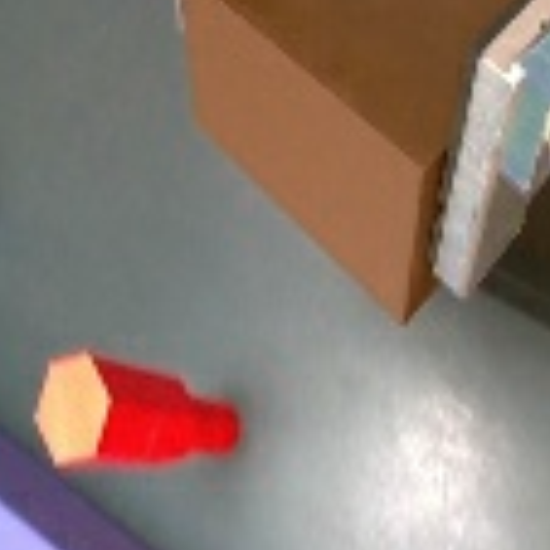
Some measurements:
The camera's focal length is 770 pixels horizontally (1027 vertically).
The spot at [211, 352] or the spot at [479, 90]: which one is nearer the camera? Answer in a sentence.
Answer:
In the depth comparison of the spot at [211, 352] and the spot at [479, 90], the closer one is the spot at [479, 90].
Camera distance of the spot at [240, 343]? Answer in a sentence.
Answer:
The spot at [240, 343] has a depth from the camera of 29.6cm.
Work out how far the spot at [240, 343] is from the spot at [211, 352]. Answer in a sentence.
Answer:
Between the spot at [240, 343] and the spot at [211, 352], the distance is 1.2cm.
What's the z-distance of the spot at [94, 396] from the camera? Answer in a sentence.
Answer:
The spot at [94, 396] lies at roughly 19.8cm from the camera.
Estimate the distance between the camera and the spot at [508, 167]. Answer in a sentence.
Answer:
The distance from the camera to the spot at [508, 167] is 11.8cm.
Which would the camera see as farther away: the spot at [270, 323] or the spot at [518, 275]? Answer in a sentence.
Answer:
Of the two, the spot at [270, 323] and the spot at [518, 275], the farther is the spot at [270, 323].
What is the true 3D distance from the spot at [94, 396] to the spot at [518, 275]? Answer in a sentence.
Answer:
The distance separating the spot at [94, 396] and the spot at [518, 275] is roughly 12.0cm.
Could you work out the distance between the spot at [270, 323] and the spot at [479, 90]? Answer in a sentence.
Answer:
distance from the spot at [270, 323] to the spot at [479, 90] is roughly 18.4cm
